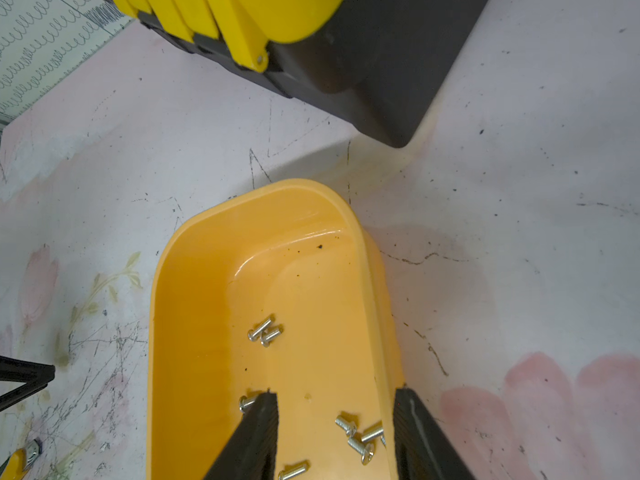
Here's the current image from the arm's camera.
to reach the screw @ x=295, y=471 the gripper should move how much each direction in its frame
Go 1.0in to the left, 5.4in down and 2.2in forward.

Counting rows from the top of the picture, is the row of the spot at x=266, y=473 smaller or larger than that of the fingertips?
The row number is larger for the spot at x=266, y=473.

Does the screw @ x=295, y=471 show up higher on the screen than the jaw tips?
No.

